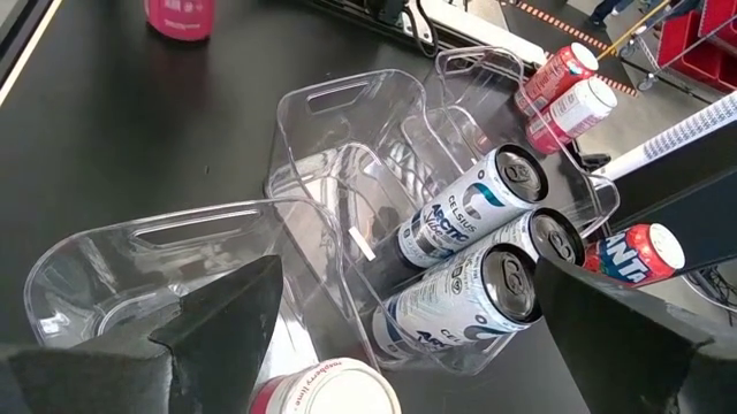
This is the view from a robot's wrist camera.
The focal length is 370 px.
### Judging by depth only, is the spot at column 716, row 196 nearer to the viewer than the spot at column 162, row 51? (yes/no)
No.

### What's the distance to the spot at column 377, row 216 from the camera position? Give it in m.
Roughly 0.418 m.

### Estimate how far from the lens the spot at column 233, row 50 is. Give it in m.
Roughly 0.434 m.

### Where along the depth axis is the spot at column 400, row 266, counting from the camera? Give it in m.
Roughly 0.402 m.

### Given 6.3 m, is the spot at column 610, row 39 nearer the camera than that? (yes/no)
Yes.

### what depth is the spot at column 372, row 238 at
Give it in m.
Roughly 0.401 m.

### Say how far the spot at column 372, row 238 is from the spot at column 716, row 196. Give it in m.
Roughly 1.283 m.

